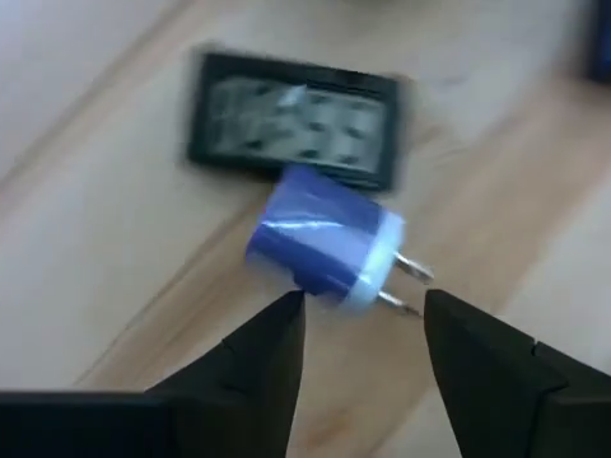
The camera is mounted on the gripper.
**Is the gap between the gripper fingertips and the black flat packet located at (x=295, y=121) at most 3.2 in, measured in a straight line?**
Yes.

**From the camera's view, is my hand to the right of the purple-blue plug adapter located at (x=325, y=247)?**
Yes.

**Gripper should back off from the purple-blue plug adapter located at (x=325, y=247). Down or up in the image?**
Down.

